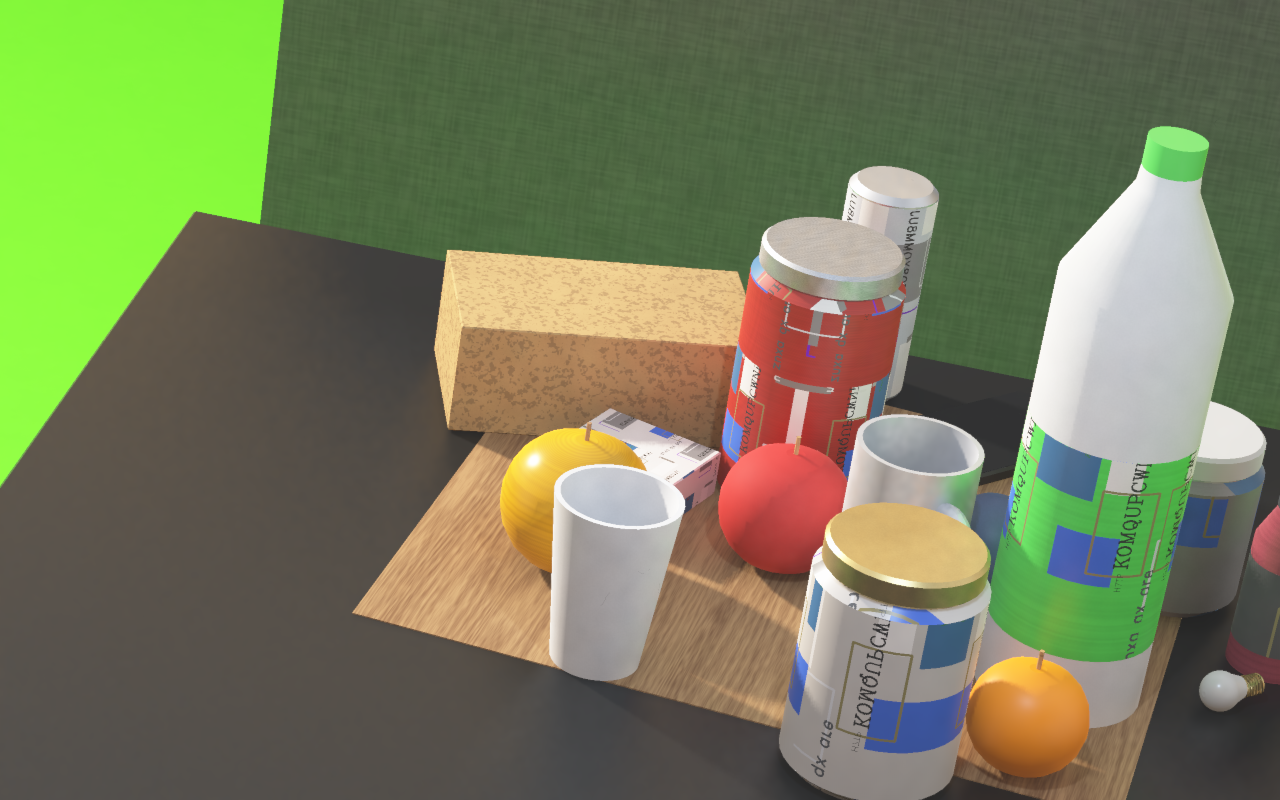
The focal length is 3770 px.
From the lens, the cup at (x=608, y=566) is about 6.1 feet away.
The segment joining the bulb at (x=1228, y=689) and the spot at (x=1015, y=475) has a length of 0.5 feet.
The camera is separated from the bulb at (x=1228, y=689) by 6.4 feet.
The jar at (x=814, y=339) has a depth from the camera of 6.6 feet.
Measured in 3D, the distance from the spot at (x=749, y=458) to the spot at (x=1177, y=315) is 0.9 feet.
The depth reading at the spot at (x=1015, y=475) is 6.3 feet.
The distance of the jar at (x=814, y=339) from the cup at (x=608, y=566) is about 0.7 feet.
